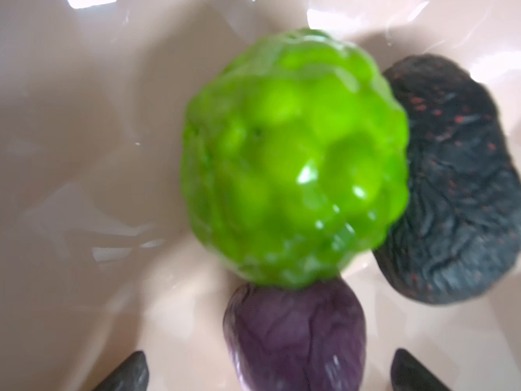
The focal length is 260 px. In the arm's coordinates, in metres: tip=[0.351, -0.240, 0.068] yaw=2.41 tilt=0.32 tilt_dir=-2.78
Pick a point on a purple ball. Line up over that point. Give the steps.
Purple ball: at (298, 377)
Where the gripper would land: (265, 367)
Offset right in the image ≈ 0.007 m
Offset up in the image ≈ 0.007 m (as if seen from straight overhead; perspective puts the point's pixel below the landing spot)
Image right, in the arm's axes = (cos(yaw), sin(yaw)) = (cos(2.41), sin(2.41)) = (-0.744, 0.668)
Image up, in the arm's axes = (-sin(yaw), cos(yaw)) = (-0.668, -0.744)
Move = offset right × image right + offset up × image up = 0.007 × (-0.744, 0.668) + 0.007 × (-0.668, -0.744) = (-0.010, -0.001) m
Target = tip + move = (0.351, -0.240) + (-0.010, -0.001) = (0.341, -0.241) m
Length of the move = √((-0.010)² + (-0.001)²) = 0.010 m
Lined up before the move (within 0.02 m)? 0.010 < 0.02, so yes
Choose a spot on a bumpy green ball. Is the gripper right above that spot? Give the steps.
Bumpy green ball: at (294, 160)
Where the gripper would land: (265, 367)
Offset right in the image ≈ 0.002 m
Offset up in the image ≈ 0.069 m
Image right, in the arm's axes = (cos(yaw), sin(yaw)) = (cos(2.41), sin(2.41)) = (-0.744, 0.668)
Image up, in the arm's axes = (-sin(yaw), cos(yaw)) = (-0.668, -0.744)
Move = offset right × image right + offset up × image up = 0.002 × (-0.744, 0.668) + 0.069 × (-0.668, -0.744) = (-0.048, -0.050) m
Target = tip + move = (0.351, -0.240) + (-0.048, -0.050) = (0.303, -0.290) m
Length of the move = √((-0.048)² + (-0.050)²) = 0.069 m
Lined up (within 0.02 m)? 0.069 ≥ 0.02, so no
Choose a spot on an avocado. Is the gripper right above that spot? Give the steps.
Avocado: at (460, 184)
Where the gripper would land: (265, 367)
Offset right in the image ≈ 0.061 m
Offset up in the image ≈ 0.061 m
Image right, in the arm's axes = (cos(yaw), sin(yaw)) = (cos(2.41), sin(2.41)) = (-0.744, 0.668)
Image up, in the arm's axes = (-sin(yaw), cos(yaw)) = (-0.668, -0.744)
Move = offset right × image right + offset up × image up = 0.061 × (-0.744, 0.668) + 0.061 × (-0.668, -0.744) = (-0.086, -0.005) m
Target = tip + move = (0.351, -0.240) + (-0.086, -0.005) = (0.265, -0.245) m
Length of the move = √((-0.086)² + (-0.005)²) = 0.086 m
Lined up (within 0.02 m)? 0.086 ≥ 0.02, so no
